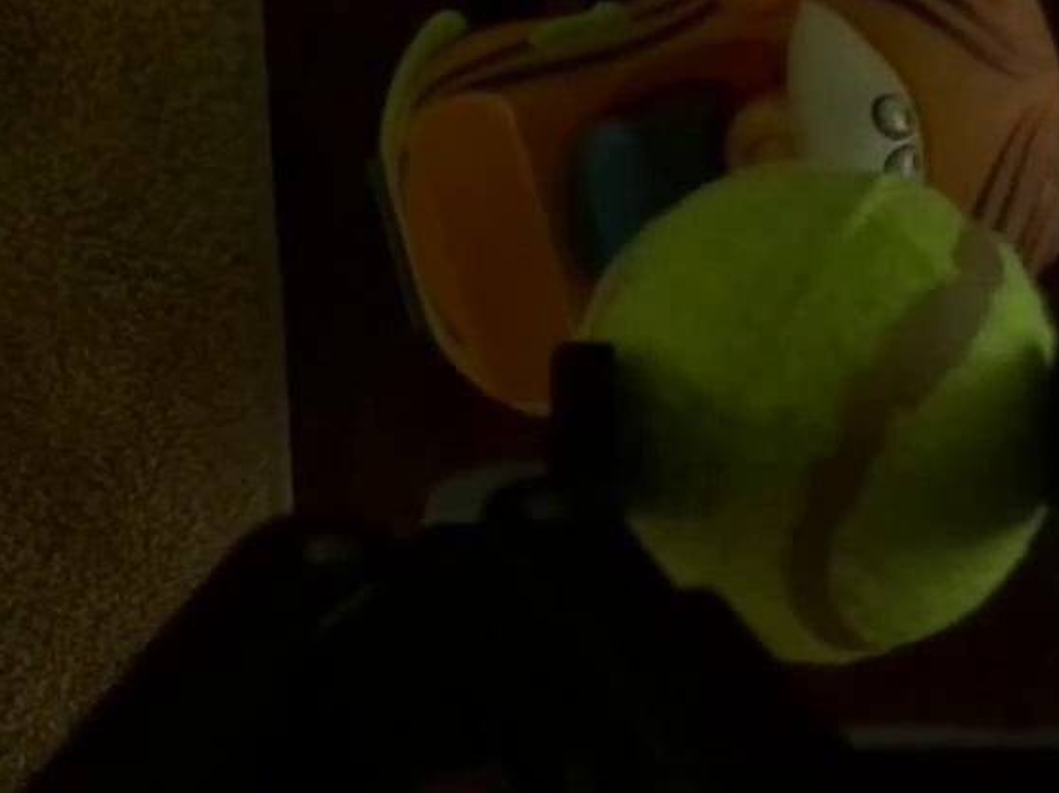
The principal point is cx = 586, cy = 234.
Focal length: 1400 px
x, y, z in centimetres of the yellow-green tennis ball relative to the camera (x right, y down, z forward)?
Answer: [2.7, 0.9, 16.2]
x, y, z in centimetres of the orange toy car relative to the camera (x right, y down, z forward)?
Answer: [4.0, -2.9, 21.5]
